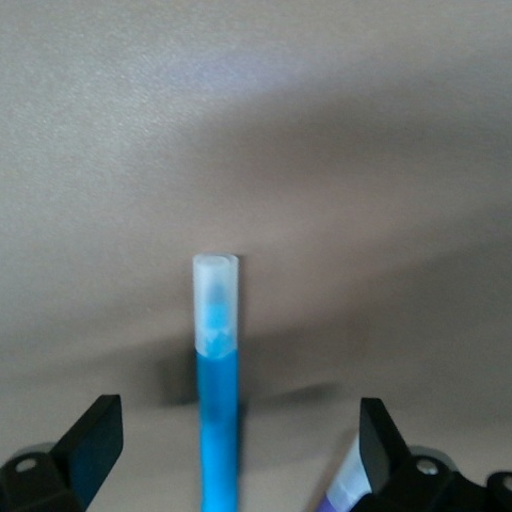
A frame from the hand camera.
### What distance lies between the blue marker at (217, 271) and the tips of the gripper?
Approximately 2.3 in

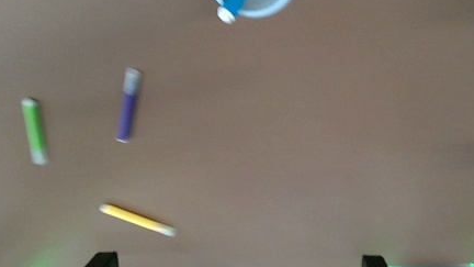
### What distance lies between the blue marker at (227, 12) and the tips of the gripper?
Approximately 10.5 in

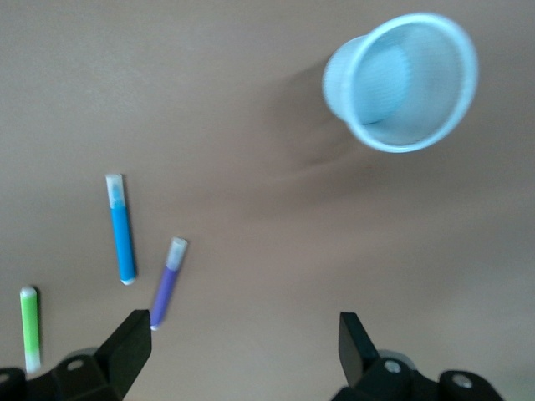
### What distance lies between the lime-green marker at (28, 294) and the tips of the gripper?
Approximately 14.3 in

